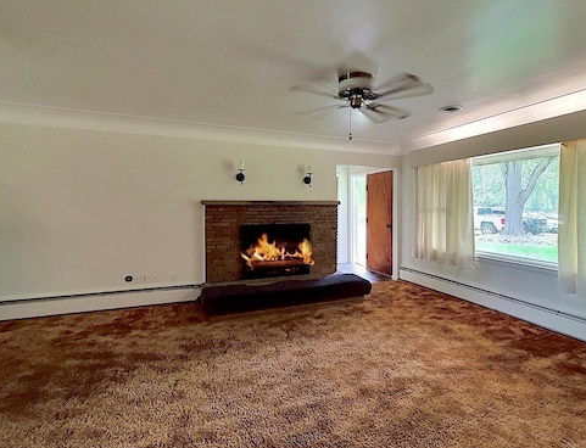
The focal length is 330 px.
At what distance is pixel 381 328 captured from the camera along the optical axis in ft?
12.2

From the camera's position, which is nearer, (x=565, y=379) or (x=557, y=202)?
(x=565, y=379)

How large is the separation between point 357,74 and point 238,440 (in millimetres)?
2585

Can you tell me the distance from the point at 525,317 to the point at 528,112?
2446mm

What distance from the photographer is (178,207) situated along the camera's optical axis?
4.88m

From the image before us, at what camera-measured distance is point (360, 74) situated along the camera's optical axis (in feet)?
8.06

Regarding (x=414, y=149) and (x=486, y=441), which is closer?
(x=486, y=441)

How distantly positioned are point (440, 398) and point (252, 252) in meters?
3.46

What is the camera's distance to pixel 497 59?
7.55ft

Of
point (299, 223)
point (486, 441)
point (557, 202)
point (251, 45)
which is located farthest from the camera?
point (299, 223)

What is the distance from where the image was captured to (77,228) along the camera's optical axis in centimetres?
450

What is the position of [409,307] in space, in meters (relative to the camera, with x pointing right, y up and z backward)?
(1.62, -1.13, -4.43)

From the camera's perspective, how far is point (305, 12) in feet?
5.93

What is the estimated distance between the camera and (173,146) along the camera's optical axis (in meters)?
4.79

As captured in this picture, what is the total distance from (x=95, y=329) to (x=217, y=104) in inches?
111

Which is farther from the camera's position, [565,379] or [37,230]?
[37,230]

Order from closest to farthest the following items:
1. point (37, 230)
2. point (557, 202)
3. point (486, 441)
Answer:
point (486, 441), point (557, 202), point (37, 230)

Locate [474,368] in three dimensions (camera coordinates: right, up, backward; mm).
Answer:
(1553, -1222, -2728)

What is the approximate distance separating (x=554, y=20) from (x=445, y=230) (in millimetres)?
3519

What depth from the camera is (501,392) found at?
92.8 inches

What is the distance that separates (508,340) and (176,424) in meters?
3.14

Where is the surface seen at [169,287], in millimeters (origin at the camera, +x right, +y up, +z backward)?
(-1707, -887, -4909)

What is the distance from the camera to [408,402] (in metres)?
2.30
